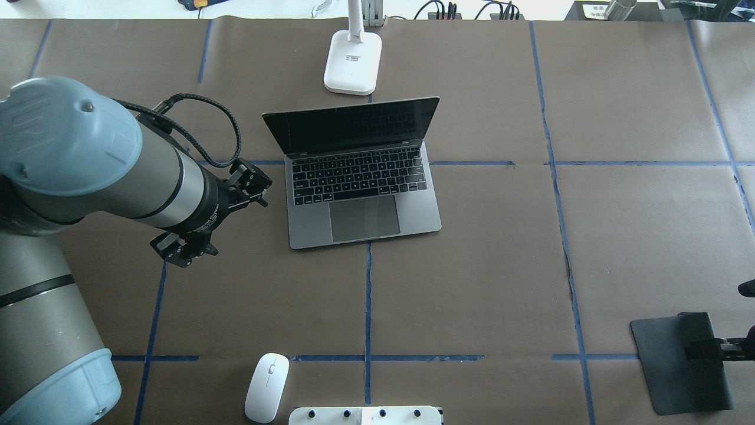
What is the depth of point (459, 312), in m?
0.79
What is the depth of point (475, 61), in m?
0.99
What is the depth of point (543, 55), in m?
1.00
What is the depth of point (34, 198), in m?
0.28
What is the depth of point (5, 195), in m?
0.27
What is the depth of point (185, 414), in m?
0.72
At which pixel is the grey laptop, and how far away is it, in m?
(322, 149), 0.895 m
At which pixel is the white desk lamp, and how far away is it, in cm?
(352, 65), 96.6 cm
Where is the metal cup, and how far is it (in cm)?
(619, 10), 107.5 cm
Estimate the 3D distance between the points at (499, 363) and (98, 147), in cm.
71.1
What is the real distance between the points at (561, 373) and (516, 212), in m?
0.32
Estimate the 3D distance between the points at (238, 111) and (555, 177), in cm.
72.2
